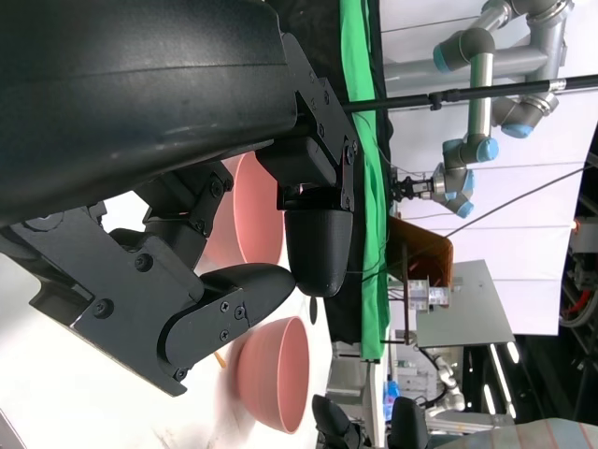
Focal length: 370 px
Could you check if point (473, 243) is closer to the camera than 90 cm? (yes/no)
no

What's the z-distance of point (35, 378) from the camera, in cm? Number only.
18

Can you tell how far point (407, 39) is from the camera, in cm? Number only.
198

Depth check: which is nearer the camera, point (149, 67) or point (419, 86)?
point (149, 67)

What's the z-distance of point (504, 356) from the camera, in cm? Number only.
526

